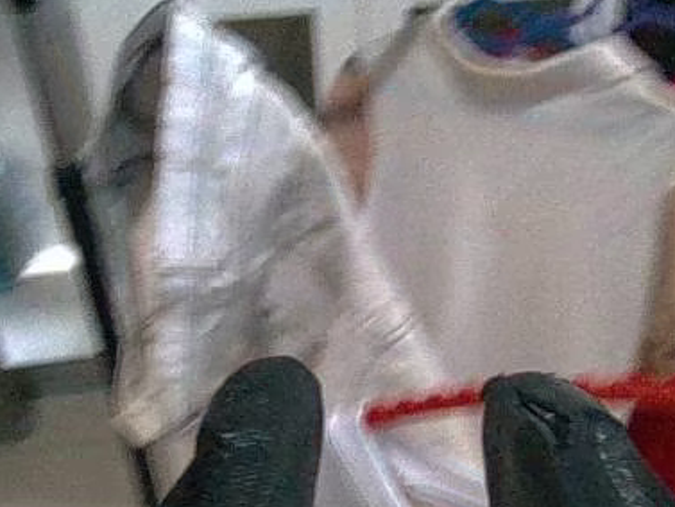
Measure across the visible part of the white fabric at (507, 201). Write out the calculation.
Actual size ≈ 27.0 cm
Opposite edges: (371, 178), (661, 228)
Size in the image = √((661 − 371)² + (228 − 178)²) = 294 px
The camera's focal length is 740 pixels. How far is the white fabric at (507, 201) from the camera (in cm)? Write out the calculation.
Depth = focal length × actual size / size in the image = 740 × 27.0 / 294 = 68.0 cm
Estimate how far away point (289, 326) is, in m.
0.615
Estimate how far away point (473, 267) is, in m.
0.685
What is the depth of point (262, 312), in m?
0.618
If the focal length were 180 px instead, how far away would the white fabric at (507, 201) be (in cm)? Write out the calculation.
Depth = focal length × actual size / size in the image = 180 × 27.0 / 294 = 16.5 cm
